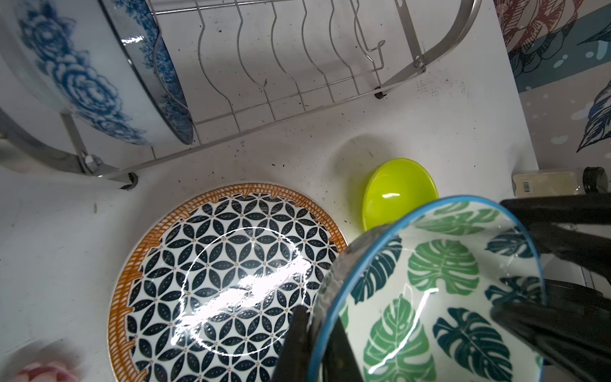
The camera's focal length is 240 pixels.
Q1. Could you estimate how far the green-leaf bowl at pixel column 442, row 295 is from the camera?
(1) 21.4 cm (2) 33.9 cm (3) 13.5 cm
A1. 3

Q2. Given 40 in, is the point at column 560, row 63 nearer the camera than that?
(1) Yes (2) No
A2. 1

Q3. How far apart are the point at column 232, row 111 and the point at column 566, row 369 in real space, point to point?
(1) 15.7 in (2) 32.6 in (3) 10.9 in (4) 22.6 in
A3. 3

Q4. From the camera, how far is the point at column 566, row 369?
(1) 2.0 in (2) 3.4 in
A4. 2

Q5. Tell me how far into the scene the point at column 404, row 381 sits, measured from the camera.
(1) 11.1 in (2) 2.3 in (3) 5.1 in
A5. 3

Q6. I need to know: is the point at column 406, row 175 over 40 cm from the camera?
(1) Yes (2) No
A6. 2

